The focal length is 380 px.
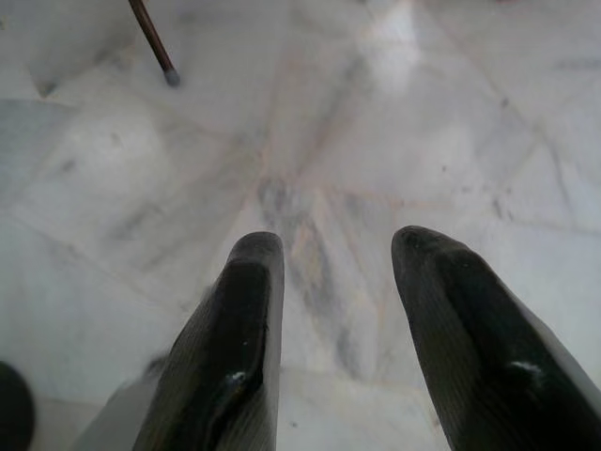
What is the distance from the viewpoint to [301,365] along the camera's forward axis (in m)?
0.67

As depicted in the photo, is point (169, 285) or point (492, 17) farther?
point (492, 17)

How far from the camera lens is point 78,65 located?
83.9 cm

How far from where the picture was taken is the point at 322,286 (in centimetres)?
68.3

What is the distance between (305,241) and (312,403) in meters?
0.28

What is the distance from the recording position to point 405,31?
80.2cm

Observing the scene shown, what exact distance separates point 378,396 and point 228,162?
1.654 ft

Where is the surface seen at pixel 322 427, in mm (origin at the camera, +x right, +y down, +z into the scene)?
(36, 356, 660)

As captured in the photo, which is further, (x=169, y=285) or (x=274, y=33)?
(x=274, y=33)

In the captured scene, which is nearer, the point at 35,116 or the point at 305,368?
the point at 305,368

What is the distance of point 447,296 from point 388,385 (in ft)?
2.20

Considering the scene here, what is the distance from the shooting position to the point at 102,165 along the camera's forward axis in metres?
0.76

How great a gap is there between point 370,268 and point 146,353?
1.414 ft

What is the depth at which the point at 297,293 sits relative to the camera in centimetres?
68.3

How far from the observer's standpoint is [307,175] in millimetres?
707

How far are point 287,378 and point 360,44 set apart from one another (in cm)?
67.3

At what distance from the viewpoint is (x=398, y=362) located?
2.193ft

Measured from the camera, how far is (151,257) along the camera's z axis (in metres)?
0.69

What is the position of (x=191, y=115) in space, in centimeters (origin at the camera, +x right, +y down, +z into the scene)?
(-22.4, -21.9, 76.5)

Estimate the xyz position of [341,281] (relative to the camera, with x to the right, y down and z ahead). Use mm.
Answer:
(71, 105, 684)

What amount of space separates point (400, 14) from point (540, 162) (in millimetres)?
423
